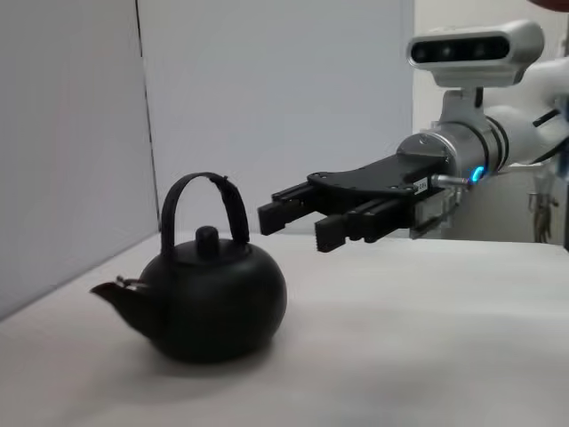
**Find the tabletop. Give the pixel, then the depth in centimetres. If it isn't there, say "missing".**
<418, 357>, 46 cm

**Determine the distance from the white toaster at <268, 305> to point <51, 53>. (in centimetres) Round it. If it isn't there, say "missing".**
missing

**i need the depth for point <123, 49>
(in centimetres) Round it.**
76 cm

**What's the as-the-crow-flies distance from point <382, 283> to point <539, 302>, in centimetres? Round it.**
16 cm

